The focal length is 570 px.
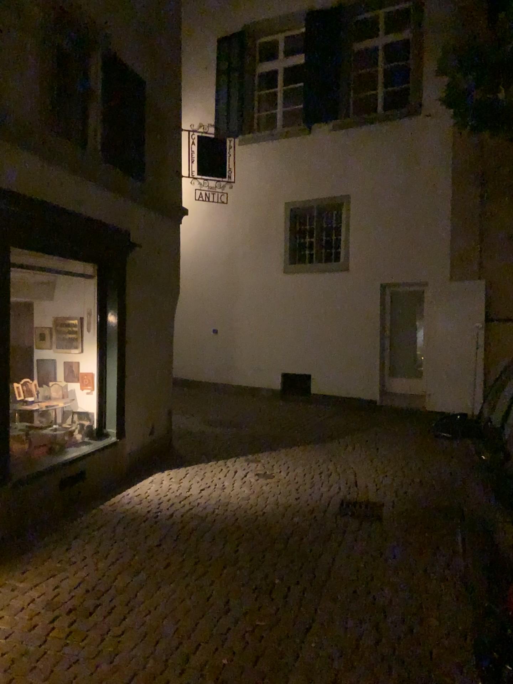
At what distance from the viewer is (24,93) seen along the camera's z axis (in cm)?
402

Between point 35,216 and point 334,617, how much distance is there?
3.38 m

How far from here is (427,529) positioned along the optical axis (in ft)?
14.5

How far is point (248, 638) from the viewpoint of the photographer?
2.89 metres

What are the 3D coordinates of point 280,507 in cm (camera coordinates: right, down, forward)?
(21, 145, 478)

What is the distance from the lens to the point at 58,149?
4473mm

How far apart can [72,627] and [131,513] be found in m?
1.59

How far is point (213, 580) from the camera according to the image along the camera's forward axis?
11.5 feet

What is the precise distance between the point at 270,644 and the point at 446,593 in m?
1.20

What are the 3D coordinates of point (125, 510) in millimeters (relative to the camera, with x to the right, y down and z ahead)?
(-1036, 1403, 4543)

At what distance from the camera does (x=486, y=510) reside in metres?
2.16

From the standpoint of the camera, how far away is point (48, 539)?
3.95 meters

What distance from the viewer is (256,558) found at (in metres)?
3.87

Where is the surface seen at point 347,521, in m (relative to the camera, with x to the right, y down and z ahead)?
(0.74, 1.51, 4.60)

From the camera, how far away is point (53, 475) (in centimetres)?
454

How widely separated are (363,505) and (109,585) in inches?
94.5
